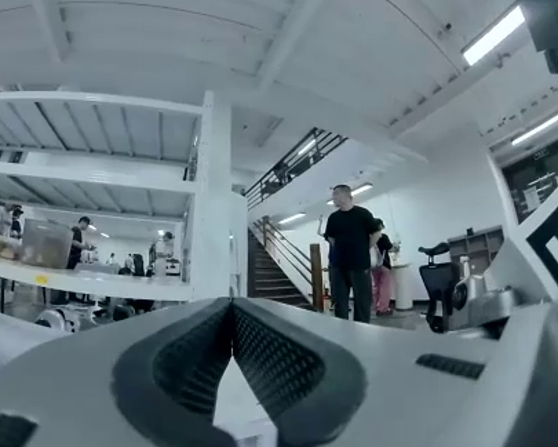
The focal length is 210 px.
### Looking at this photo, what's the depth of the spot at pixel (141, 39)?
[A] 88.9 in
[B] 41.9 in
[B]

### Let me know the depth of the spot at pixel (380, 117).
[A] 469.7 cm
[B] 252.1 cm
[B]

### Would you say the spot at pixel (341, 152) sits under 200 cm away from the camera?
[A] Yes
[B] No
[B]

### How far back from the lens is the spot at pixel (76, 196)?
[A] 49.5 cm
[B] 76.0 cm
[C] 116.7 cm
[B]

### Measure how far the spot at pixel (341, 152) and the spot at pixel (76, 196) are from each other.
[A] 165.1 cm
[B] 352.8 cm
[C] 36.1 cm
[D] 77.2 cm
[B]

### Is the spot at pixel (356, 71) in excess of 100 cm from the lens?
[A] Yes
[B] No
[A]

